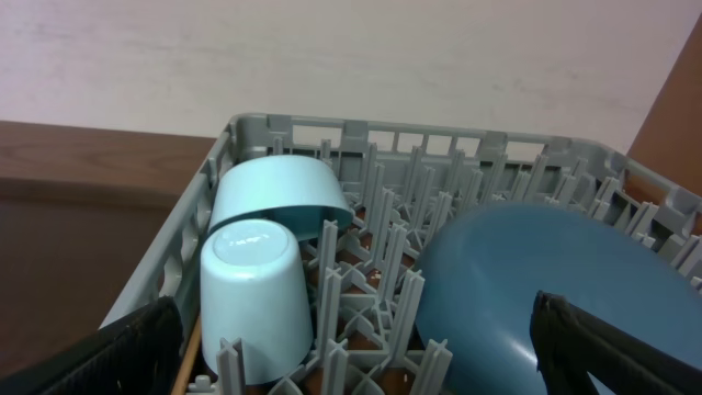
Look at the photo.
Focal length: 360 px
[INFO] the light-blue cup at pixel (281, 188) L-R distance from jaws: 48 mm to the left.
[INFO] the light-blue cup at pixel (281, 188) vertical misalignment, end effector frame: 29 mm down.
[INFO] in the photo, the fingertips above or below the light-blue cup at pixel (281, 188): Below.
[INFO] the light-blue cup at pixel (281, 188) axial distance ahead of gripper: 161 mm.
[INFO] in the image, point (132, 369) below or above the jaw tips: Below.
